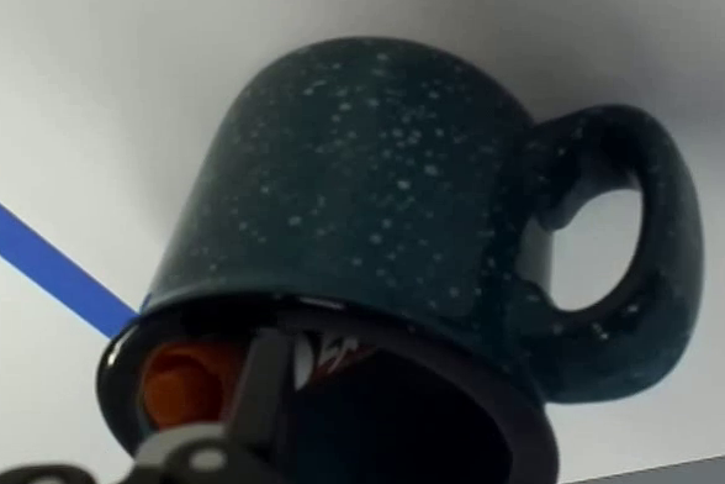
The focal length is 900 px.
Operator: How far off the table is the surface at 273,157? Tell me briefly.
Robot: Its height is 5.0 centimeters.
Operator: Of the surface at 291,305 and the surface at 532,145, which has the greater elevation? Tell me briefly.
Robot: The surface at 291,305 is higher.
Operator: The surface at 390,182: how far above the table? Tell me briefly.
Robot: Its height is 5.7 centimeters.
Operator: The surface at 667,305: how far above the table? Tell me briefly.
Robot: Its height is 7.2 centimeters.
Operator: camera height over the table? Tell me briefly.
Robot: It's 18.9 centimeters up.
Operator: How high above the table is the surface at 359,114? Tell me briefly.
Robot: Its height is 3.6 centimeters.
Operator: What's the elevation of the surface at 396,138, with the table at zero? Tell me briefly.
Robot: Its height is 4.3 centimeters.
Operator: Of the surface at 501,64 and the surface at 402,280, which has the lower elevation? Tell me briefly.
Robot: The surface at 501,64 is lower.
